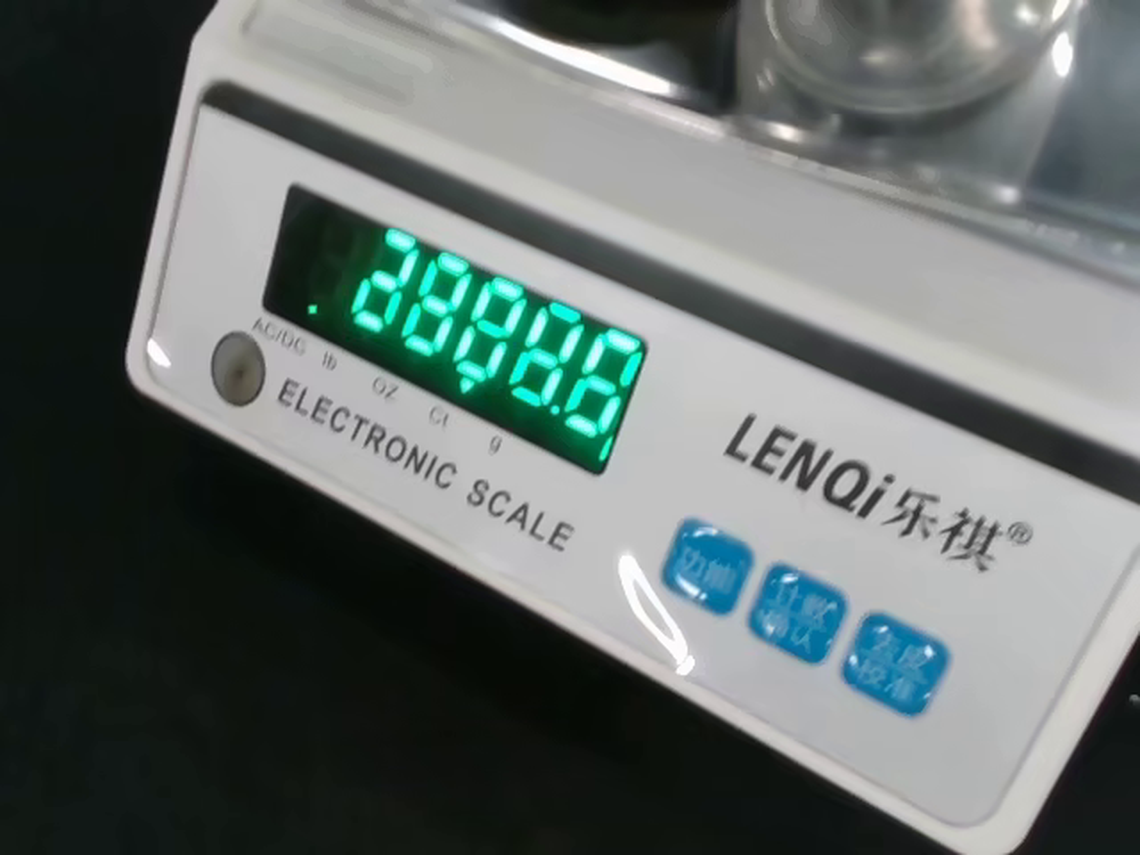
[request] Compared to 4cm, is the green display wider?
[reply] no
